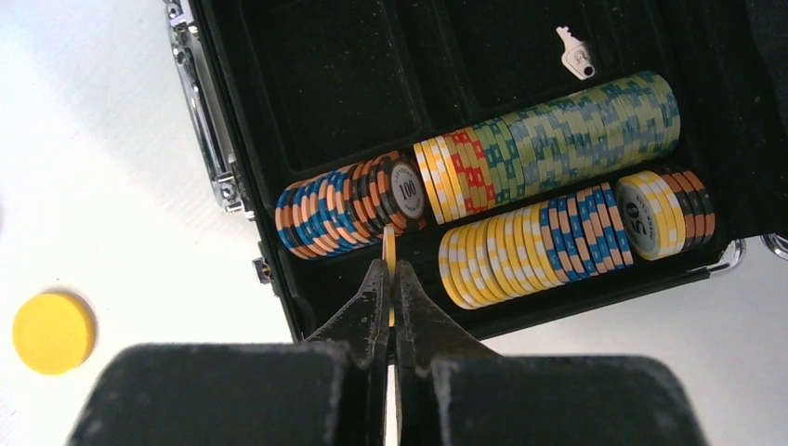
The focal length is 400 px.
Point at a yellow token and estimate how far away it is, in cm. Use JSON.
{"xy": [53, 322], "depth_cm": 24.3}
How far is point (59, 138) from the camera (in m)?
0.241
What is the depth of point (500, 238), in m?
0.177
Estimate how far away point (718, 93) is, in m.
0.166
